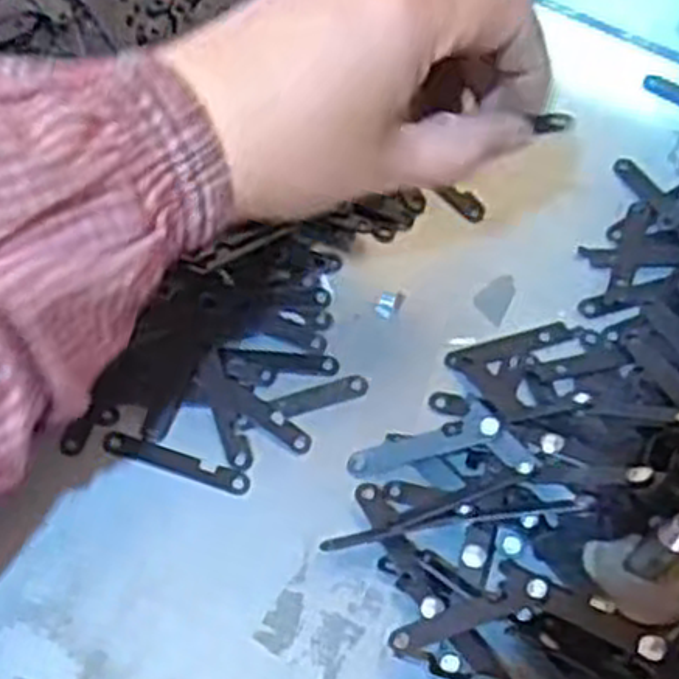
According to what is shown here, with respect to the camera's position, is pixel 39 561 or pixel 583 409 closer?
pixel 39 561

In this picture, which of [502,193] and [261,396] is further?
[502,193]

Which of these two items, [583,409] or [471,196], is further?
[471,196]

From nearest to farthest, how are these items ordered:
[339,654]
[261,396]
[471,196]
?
[339,654]
[261,396]
[471,196]

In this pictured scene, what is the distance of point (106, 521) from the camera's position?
34.8cm

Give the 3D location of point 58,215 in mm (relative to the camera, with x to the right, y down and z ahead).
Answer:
(-75, -33, 283)

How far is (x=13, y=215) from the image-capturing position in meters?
0.27

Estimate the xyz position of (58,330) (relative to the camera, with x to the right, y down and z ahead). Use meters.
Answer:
(-0.075, -0.003, 0.281)

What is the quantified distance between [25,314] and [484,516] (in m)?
0.17

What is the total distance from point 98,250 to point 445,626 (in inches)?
6.32

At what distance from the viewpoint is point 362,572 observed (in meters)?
0.35

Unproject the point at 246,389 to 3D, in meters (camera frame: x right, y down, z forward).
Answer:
(-0.034, 0.018, 0.383)

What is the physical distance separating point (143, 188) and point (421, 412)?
140 mm

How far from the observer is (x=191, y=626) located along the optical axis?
13.01 inches

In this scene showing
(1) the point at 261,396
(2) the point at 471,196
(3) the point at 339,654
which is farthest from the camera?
(2) the point at 471,196

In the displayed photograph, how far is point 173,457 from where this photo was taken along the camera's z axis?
365 mm

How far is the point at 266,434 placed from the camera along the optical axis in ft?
1.23

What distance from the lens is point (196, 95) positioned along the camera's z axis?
315mm

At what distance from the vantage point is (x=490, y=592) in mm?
345

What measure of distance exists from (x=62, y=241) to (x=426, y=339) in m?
0.17

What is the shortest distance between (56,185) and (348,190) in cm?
9.8

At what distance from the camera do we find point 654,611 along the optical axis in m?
0.35

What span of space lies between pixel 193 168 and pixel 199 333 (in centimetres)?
9.0
